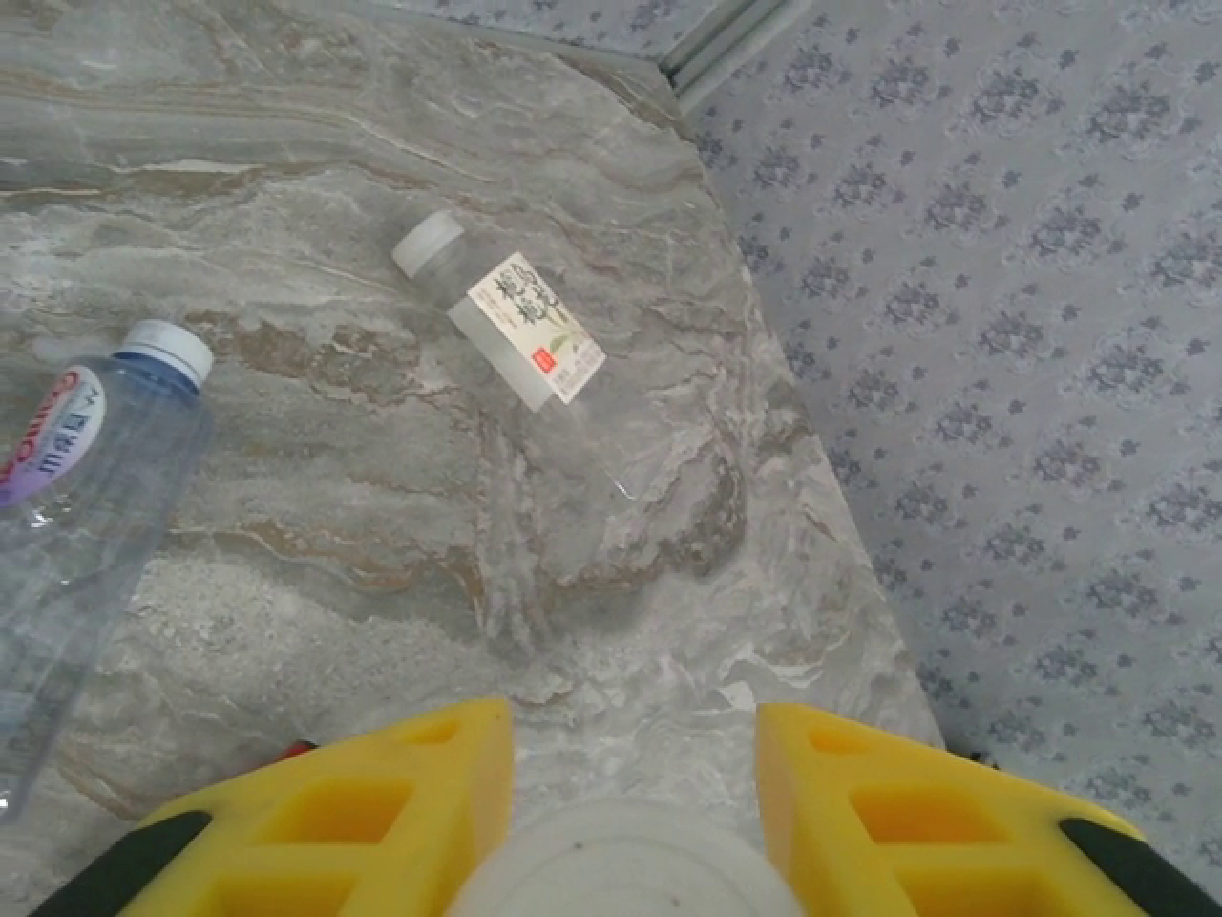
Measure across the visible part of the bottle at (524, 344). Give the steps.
Real size ≈ 22.3 cm
Endpoints: (414, 228), (652, 479)
Apparent size = sqrt((652 - 414)^2 + (479 - 228)^2) = 346 px
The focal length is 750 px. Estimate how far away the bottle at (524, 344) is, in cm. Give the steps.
Depth = focal length * real size / apparent size = 750 * 22.3 / 346 = 48.3 cm
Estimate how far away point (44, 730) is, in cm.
26.9
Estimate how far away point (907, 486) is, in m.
0.71
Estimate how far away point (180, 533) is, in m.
0.32
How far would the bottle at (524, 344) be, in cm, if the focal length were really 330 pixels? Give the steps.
Depth = focal length * real size / apparent size = 330 * 22.3 / 346 = 21.3 cm
